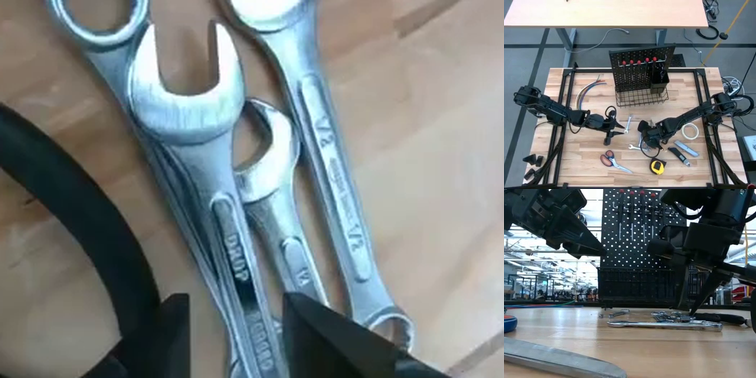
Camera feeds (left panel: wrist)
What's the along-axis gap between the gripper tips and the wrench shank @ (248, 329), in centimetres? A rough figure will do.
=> 1 cm
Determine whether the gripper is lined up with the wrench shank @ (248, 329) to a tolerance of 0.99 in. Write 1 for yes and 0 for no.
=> 1
